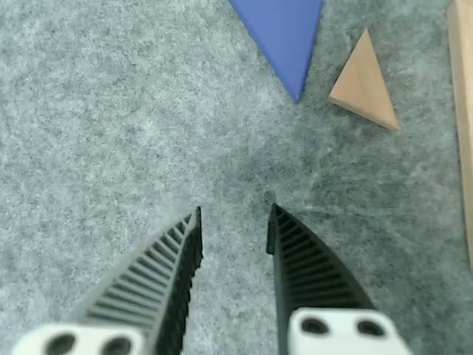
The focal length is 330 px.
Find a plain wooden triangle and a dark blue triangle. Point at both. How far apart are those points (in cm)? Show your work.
Plain wooden triangle: at (366, 84), depth: about 14.3 cm
Dark blue triangle: at (284, 33), depth: about 14.7 cm
Difference in the image plane: about 4.1 cm
Depth difference = 14.7 - 14.3 = 0.4 cm
Distance = sqrt(difference in the image plane^2 + depth difference^2) = sqrt(4.1^2 + 0.4^2) = 4.1 cm
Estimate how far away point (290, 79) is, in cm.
14.7
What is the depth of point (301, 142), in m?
0.15
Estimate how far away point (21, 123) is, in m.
0.17
